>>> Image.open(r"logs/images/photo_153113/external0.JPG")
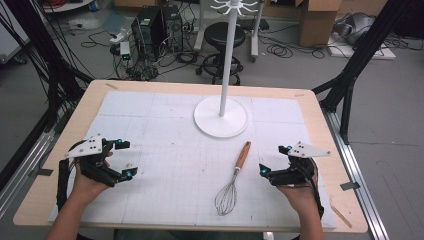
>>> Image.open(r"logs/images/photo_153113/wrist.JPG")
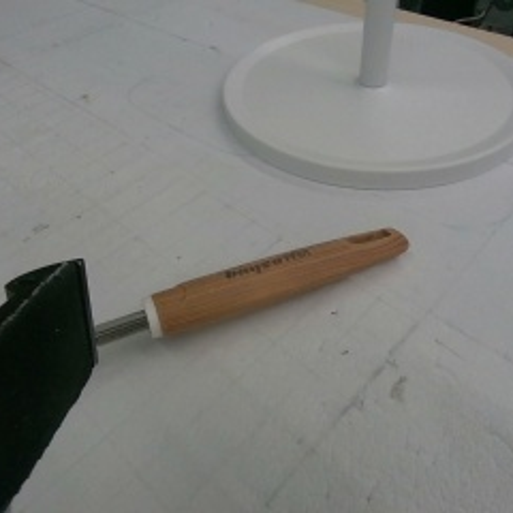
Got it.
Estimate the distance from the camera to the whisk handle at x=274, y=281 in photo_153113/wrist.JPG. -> about 192 mm
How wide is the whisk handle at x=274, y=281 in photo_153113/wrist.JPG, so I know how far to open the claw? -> about 18 mm
